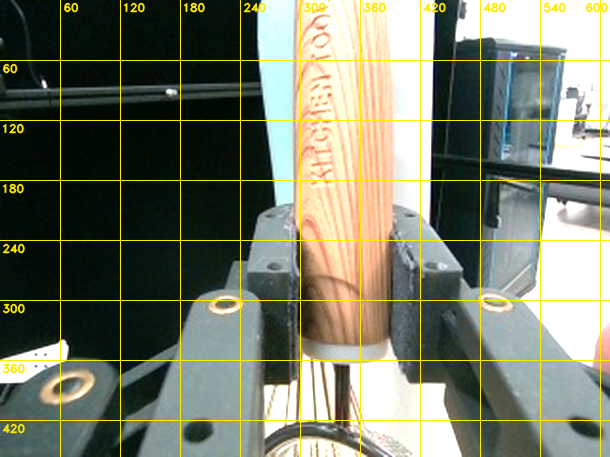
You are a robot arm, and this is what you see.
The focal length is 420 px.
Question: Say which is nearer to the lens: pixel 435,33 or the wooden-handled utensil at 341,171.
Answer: The wooden-handled utensil at 341,171.

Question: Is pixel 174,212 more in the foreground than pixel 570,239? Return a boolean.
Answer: True

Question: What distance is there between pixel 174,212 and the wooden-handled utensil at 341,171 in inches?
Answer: 46.6in.

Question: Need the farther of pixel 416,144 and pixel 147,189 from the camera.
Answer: Pixel 147,189.

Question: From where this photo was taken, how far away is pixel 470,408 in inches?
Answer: 2.8in.

